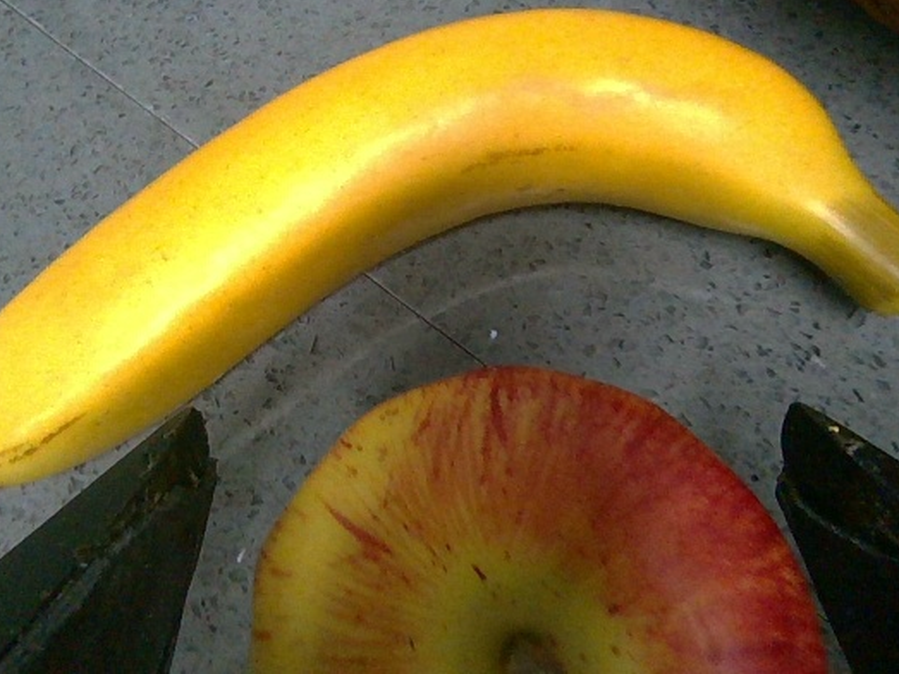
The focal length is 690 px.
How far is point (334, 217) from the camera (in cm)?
12.9
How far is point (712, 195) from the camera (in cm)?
13.5
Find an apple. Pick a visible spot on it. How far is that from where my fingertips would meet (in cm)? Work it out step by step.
Where the fingertips would meet: pixel (479, 416), depth ≈ 10.2 cm
Apple: pixel (557, 539), depth ≈ 7.4 cm
Ahead = object depth − fingertip depth = 7.4 − 10.2 = -2.8 cm
Right of the fingertips ≈ 0.6 cm
Down from the fingertips ≈ 0.7 cm
Straight-line distance = √(ahead² + right² + down²) = √((-2.8)² + 0.6² + 0.7²) = 2.9 cm
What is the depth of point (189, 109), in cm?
19.3
